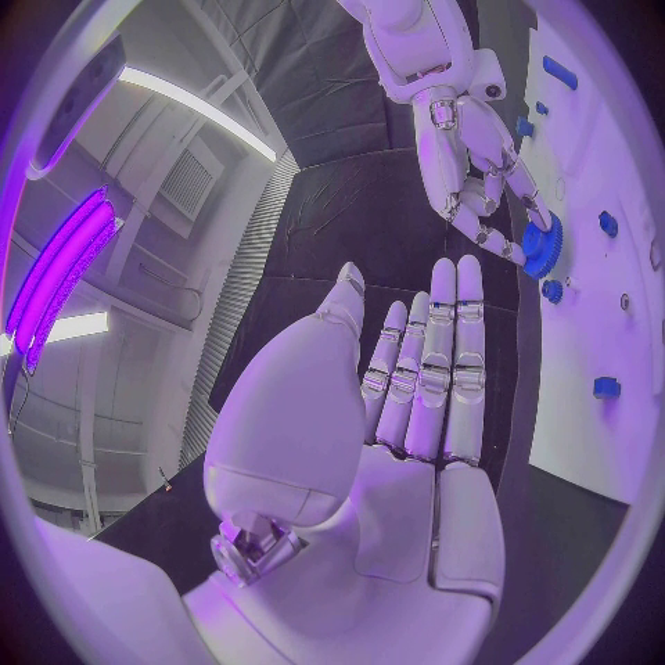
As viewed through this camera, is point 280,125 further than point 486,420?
Yes

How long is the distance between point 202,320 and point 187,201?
1.046 meters

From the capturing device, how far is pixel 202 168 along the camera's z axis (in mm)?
1372

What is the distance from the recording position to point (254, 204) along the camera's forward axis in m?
1.458

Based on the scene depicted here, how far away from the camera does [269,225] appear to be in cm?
122.5

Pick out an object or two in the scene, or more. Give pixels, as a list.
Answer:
- gear [539,248]

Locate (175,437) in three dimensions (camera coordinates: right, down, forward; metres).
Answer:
(-1.256, 0.651, 1.075)

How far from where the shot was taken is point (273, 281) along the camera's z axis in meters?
1.016

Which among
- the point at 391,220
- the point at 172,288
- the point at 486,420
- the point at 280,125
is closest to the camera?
the point at 486,420

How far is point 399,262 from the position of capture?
735mm

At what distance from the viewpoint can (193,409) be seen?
1.085m

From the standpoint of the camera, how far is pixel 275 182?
54.52 inches

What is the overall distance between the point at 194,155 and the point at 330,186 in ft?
5.181

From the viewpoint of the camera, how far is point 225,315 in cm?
117.9

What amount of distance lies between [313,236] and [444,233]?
2.130 ft

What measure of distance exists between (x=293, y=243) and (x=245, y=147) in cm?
158.1

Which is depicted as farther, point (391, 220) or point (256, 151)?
point (256, 151)

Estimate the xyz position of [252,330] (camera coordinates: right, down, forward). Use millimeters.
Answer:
(-456, -13, 983)
